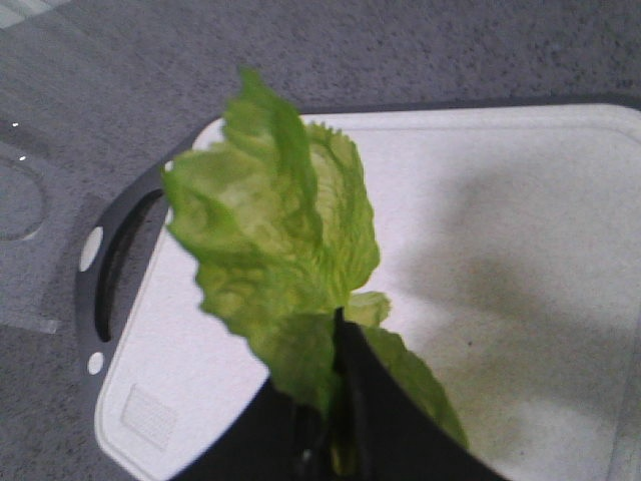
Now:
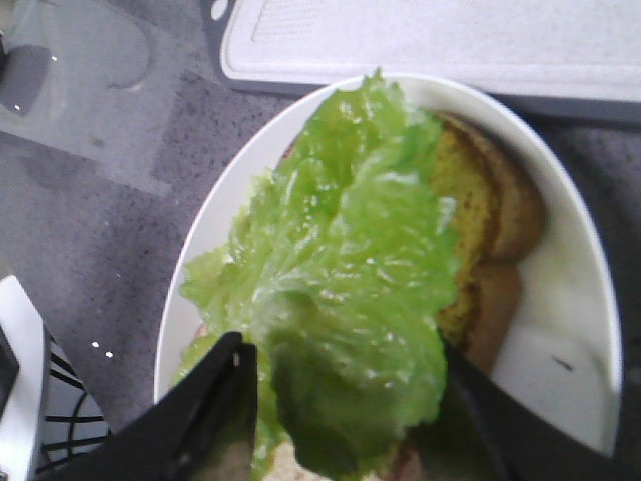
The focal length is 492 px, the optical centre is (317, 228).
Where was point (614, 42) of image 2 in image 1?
out of view
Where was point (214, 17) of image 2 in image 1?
[90, 370]
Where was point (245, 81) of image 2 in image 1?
[114, 459]
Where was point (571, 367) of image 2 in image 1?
out of view
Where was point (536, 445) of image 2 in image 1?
on the gripper
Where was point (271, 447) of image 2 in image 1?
out of view
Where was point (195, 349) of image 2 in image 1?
out of view
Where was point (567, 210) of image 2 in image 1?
out of view
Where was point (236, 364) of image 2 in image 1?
on the gripper
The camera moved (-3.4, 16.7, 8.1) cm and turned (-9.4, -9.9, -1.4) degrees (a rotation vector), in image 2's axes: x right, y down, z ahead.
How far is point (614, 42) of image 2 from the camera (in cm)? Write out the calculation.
Match in image 1: out of view, so can't triangulate
Depth ≈ 13.4 cm
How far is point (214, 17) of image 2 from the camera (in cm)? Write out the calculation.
Match in image 1: (90, 370)
Lens distortion: small
Without the rotation = (90, 370) rotated by (9.4, 9.9, 1.4) degrees = (190, 276)
Parallax in y = 276 − 17 = 259 px
Pixels from centre = 276 − 228 = 48 px
Depth = (focal length × move down − pixels from centre × move ahead) ÷ parallax = (492 × 16.7 − 48 × 8.1) ÷ 259 = (8216.4 − 388.8) ÷ 259 = 7827.6 ÷ 259 = 30.2 cm
